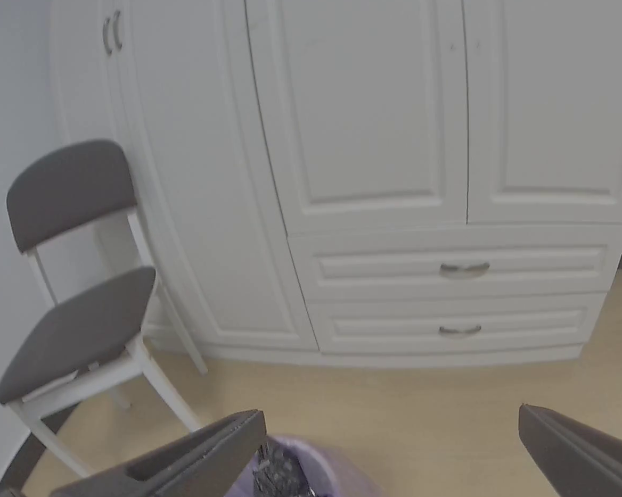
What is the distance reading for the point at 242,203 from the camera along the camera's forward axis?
65.5cm

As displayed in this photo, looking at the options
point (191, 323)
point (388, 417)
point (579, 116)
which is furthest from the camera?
point (191, 323)

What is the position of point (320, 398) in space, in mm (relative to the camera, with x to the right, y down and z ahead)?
(11, 423, 725)

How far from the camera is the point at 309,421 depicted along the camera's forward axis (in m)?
0.663

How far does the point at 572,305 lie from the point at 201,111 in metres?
0.993

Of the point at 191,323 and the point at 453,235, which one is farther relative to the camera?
the point at 191,323

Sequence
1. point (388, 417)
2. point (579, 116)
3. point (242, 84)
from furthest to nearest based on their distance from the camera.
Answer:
1. point (388, 417)
2. point (242, 84)
3. point (579, 116)

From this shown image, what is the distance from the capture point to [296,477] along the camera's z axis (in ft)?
1.156

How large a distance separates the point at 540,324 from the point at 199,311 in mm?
1003

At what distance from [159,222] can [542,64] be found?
96.3 cm

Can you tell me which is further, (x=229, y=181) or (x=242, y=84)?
(x=229, y=181)

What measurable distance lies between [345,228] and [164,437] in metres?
0.810

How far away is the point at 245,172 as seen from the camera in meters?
0.618

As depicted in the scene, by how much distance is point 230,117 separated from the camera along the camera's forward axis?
0.574m

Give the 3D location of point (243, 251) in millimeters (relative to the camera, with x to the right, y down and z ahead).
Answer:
(-172, 7, 716)

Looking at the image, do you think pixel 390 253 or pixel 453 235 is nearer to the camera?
pixel 453 235

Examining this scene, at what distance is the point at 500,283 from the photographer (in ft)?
1.714

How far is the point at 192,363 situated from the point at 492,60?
1.246 metres

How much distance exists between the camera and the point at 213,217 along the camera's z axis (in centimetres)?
70.0

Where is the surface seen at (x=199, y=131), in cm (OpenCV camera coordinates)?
(-25.8, -26.2, 61.0)

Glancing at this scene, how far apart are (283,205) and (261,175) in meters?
0.079

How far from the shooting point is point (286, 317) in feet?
2.530

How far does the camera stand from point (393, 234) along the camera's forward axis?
56.5 centimetres
